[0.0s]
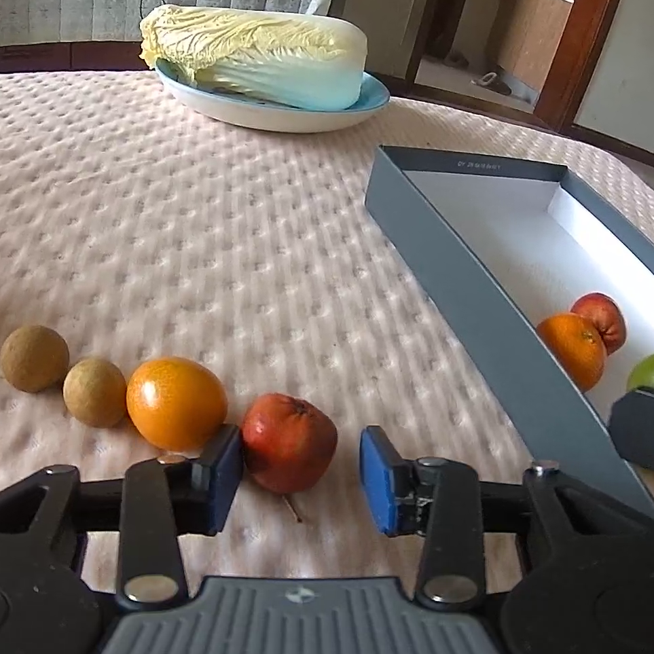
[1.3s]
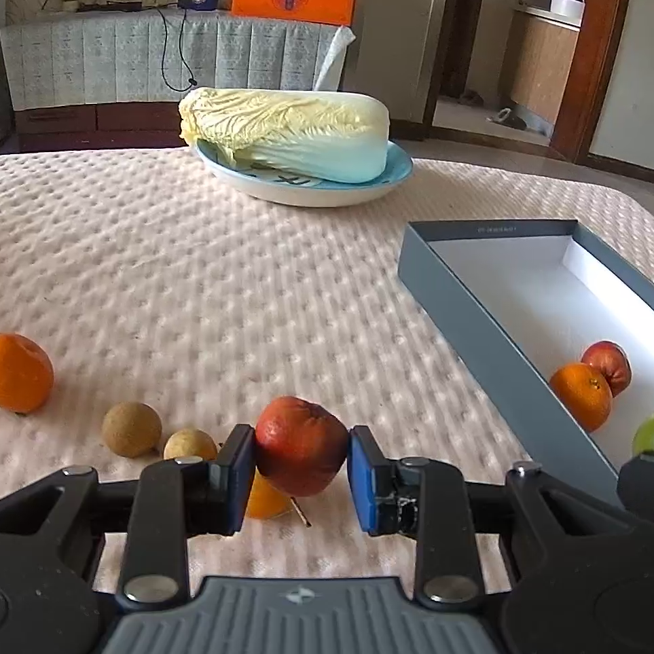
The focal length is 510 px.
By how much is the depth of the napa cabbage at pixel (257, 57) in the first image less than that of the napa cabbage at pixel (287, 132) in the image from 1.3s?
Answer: 2.3 inches
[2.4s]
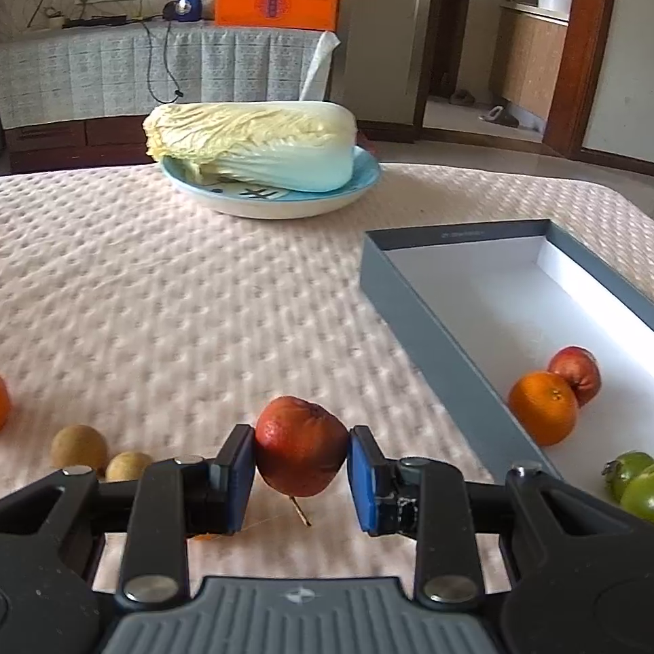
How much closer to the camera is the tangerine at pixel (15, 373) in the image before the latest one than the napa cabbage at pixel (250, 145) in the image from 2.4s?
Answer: 8.4 inches
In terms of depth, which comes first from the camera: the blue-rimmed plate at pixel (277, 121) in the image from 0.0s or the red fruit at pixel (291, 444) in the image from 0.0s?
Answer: the red fruit
